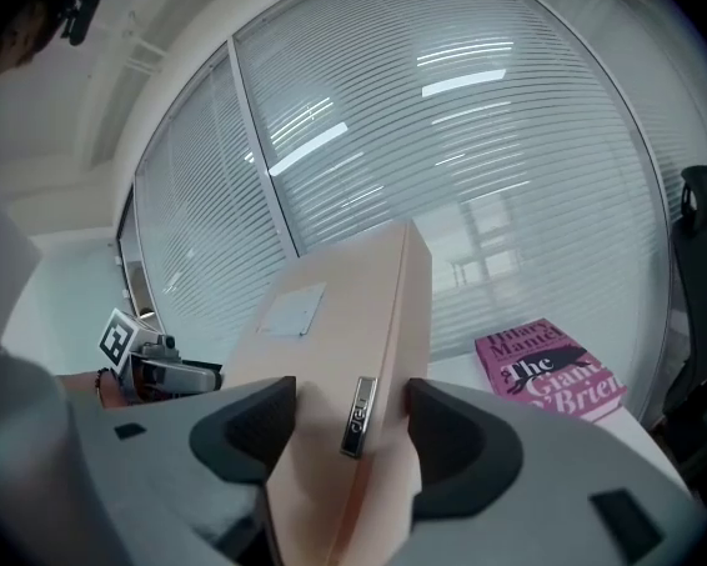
Can you tell how far point (360, 145) is from the camera?
Answer: 37.3cm.
I'm trying to figure out if point (274, 243) or point (375, 133) is closer to the camera. Which?
Answer: Point (375, 133).
How far does the camera sit from point (185, 367)?
Answer: 15.3cm.
Is point (334, 161) in excess of 20cm from the lens? (Y/N)
Answer: Y.
